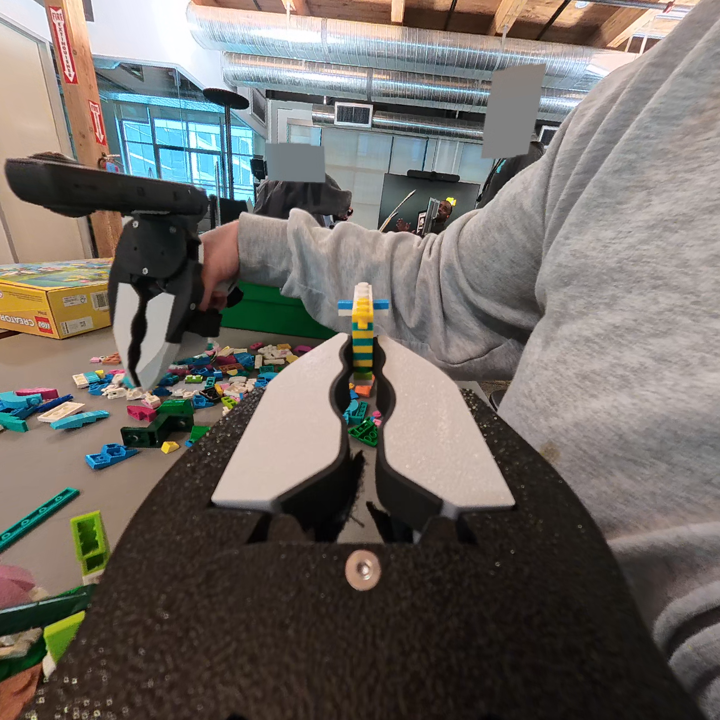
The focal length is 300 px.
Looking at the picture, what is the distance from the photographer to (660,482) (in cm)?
13.2

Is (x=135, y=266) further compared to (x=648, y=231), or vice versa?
(x=135, y=266)

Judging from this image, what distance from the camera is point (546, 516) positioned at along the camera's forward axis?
61mm

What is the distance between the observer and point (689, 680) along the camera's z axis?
0.106 m

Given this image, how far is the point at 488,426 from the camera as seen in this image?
0.268ft

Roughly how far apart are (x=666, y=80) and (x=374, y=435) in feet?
0.934

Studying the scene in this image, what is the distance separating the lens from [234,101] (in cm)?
288.8

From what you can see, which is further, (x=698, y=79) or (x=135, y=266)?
(x=135, y=266)

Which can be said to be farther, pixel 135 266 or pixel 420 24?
pixel 420 24

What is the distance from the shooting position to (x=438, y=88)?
4.144m

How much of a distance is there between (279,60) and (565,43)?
3.684 m

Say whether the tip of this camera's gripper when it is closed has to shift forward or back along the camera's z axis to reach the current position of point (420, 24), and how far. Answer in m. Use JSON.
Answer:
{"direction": "forward", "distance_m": 3.726}

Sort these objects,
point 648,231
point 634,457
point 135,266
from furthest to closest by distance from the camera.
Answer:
point 135,266, point 648,231, point 634,457

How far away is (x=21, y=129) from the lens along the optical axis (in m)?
3.197

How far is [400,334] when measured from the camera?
0.379 m

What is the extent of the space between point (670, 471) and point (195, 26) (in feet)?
18.640

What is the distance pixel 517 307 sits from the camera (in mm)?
327

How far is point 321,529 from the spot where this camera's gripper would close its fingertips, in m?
0.115

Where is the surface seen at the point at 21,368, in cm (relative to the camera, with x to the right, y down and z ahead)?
(-34.0, 0.8, 30.3)

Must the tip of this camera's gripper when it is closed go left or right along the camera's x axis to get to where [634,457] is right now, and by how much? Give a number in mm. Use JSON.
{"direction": "right", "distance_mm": 127}

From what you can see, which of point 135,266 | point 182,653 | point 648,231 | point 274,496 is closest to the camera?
point 182,653

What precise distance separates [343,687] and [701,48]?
0.289 metres

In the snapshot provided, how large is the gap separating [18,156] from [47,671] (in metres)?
5.211

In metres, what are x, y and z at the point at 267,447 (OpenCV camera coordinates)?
(-0.023, 0.022, 0.075)

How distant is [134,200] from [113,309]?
0.339 feet

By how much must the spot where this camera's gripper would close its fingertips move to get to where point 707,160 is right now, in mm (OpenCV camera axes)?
(170, -88, 4)

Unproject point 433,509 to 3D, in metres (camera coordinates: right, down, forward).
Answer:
(0.016, 0.032, 0.065)
